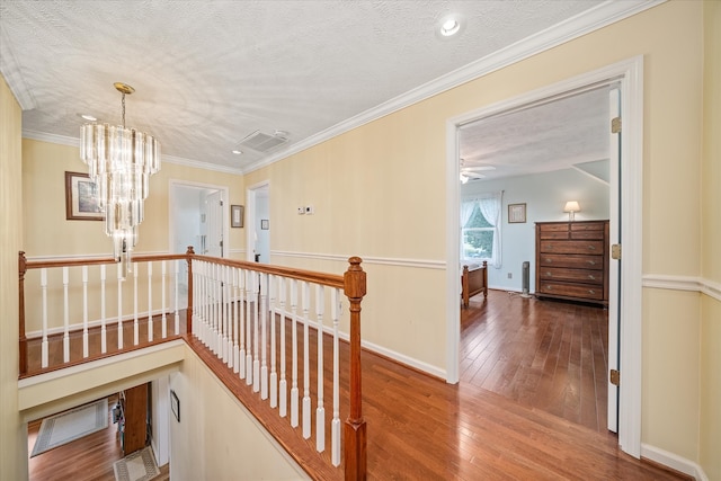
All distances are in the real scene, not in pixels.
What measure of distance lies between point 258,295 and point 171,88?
1.96 m

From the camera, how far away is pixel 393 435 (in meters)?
1.60

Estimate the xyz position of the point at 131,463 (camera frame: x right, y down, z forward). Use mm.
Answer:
(-3500, 3406, 4027)

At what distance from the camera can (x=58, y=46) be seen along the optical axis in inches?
69.3

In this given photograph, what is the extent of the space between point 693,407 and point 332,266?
9.25ft

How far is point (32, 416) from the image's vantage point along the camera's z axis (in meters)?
2.26

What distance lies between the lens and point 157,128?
3.09 metres

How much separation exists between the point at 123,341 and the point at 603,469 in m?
3.99

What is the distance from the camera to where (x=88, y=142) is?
2.11 m

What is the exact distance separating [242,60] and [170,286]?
3.42 m

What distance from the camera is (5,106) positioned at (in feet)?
6.48

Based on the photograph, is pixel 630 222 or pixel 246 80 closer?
pixel 630 222

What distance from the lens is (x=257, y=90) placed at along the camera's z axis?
234cm

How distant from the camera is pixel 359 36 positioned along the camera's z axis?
1.73 meters

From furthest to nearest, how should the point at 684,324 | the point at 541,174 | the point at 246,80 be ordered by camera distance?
the point at 541,174 → the point at 246,80 → the point at 684,324

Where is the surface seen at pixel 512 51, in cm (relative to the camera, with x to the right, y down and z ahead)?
(104, -130, 182)

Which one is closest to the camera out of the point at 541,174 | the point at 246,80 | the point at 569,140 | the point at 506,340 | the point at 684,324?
the point at 684,324

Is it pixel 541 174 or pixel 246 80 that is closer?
pixel 246 80

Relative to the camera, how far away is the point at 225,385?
6.66 ft

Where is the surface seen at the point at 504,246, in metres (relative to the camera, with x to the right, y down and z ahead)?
(3.28, 0.13, 6.02)

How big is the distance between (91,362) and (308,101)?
3.12 metres

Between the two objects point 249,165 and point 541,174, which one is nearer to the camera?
point 249,165

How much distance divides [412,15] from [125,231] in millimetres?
2805
